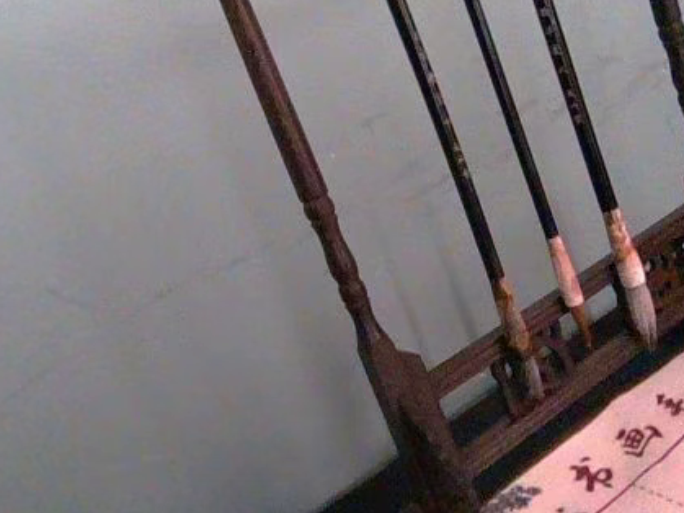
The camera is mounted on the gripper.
distance from camera to the spot at pixel x=147, y=110? Measure in centimeters. Format: JSON -> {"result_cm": 34.4}
distance from the spot at pixel x=671, y=294 to the spot at pixel x=283, y=497? Measure in centimeters. Format: JSON -> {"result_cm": 25.8}
Now determine: the spot at pixel x=484, y=448 or the spot at pixel x=671, y=294, which is farther from the camera? Format: JSON -> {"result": "spot at pixel x=671, y=294"}
What's the extra depth of the spot at pixel x=657, y=139 beyond the spot at pixel x=283, y=497? Measure in centimeters. Format: JSON -> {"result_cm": 7.7}
Give the depth of the spot at pixel x=593, y=438 relative to the camera. Measure in centimeters. Format: JSON -> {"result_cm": 31.8}
